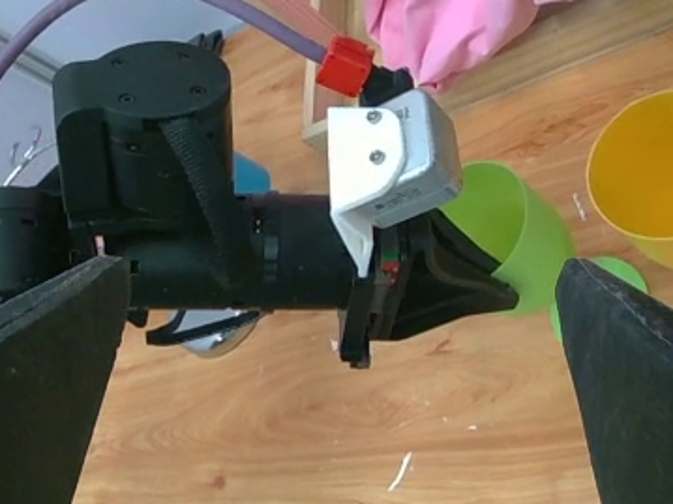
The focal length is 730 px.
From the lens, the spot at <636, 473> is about 4.3 in away.
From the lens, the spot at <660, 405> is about 3.9 in away.
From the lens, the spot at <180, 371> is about 31.8 in away.
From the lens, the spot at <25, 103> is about 43.6 in away.
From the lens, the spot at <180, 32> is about 41.3 in away.
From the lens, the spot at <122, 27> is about 41.2 in away.
